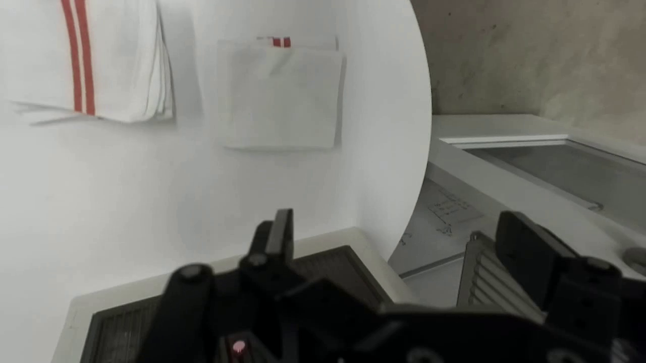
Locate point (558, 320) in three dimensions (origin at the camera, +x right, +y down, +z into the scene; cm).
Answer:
(5.4, 3.2, 8.5)

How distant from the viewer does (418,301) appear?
0.503 meters

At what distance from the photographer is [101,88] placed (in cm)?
41.4

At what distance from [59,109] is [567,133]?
159.4 cm

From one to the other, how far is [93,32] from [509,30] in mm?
1648

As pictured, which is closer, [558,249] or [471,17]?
[558,249]

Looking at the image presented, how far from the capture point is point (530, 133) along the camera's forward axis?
139.2cm

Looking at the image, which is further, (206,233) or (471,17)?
(471,17)

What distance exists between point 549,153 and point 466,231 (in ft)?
1.881

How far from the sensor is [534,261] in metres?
0.133

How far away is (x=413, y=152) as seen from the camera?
0.654 metres

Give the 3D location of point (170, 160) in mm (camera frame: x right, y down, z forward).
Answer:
(-213, -31, 510)

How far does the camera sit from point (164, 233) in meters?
0.547

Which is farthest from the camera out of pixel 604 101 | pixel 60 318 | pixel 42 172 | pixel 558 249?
pixel 604 101

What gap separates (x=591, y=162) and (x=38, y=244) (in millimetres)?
1566

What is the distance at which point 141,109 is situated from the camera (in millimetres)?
433

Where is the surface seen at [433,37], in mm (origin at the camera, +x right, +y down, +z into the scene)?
(433, -586, 1483)

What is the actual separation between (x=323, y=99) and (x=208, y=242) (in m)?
0.284

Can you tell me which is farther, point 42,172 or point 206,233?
point 206,233

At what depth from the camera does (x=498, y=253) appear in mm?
159

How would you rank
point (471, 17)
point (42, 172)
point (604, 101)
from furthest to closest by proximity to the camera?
point (604, 101)
point (471, 17)
point (42, 172)

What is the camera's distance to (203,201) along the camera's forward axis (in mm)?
549

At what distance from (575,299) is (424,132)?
0.579 metres
